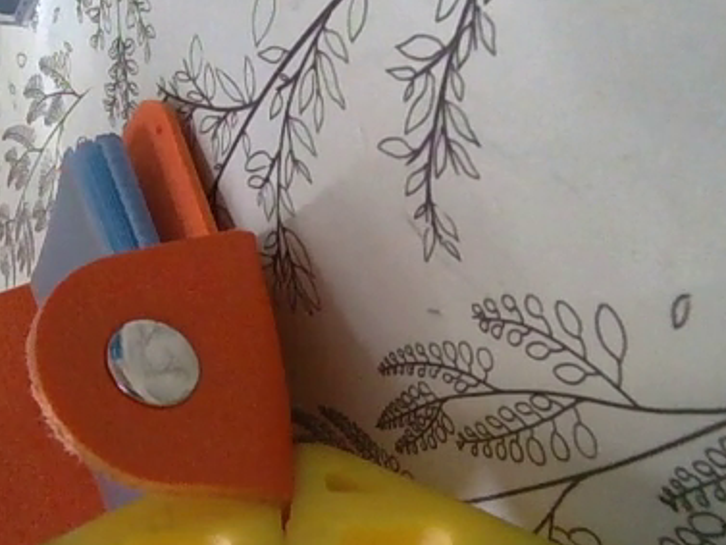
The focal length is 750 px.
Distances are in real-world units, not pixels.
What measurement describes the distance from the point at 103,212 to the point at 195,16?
32 mm

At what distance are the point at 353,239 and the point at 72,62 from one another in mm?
88

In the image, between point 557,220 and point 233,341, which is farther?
point 233,341

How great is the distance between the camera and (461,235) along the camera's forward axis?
0.078 meters

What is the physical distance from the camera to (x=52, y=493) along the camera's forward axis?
151 mm

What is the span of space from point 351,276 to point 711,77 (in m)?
0.048

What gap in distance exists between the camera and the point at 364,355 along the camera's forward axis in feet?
0.312

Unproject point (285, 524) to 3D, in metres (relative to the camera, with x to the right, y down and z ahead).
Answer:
(-0.008, 0.024, 0.075)

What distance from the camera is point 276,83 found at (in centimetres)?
9.5

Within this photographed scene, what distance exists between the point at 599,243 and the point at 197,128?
0.068m

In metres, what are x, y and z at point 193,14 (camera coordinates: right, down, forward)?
(-0.025, -0.038, 0.106)

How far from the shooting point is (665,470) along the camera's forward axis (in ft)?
0.222

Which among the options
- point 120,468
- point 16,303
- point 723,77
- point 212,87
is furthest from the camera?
point 16,303

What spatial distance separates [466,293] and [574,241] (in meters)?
0.015

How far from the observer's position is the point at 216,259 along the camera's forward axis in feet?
0.309

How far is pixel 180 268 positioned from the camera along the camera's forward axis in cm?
9.1

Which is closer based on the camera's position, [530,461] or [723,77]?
[723,77]

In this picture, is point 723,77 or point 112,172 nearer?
point 723,77

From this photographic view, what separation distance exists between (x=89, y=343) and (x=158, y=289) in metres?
0.011

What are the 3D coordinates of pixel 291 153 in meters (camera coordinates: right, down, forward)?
(-0.009, -0.015, 0.096)

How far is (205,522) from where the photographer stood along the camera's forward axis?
0.243 ft

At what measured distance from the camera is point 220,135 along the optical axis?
0.355 ft

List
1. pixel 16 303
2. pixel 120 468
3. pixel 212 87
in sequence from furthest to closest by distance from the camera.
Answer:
pixel 16 303
pixel 212 87
pixel 120 468
